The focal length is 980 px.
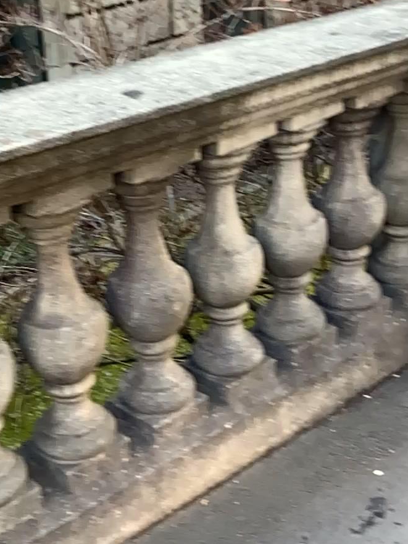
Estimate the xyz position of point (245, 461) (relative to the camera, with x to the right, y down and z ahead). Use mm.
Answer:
(106, 485, 2547)

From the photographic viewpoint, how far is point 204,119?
2.07m

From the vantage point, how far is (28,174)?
179 cm

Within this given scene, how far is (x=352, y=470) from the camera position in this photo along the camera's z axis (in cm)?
257

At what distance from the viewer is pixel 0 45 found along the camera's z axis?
3.39m

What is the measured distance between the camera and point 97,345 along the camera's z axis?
7.14 feet

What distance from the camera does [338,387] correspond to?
2.78m

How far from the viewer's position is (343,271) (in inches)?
112

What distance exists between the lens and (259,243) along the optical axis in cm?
260

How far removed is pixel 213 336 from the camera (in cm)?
255

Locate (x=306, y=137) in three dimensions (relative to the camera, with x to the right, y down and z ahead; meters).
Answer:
(0.27, -0.35, 2.58)

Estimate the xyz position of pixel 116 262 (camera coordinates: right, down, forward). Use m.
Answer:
(-0.20, -0.02, 2.24)
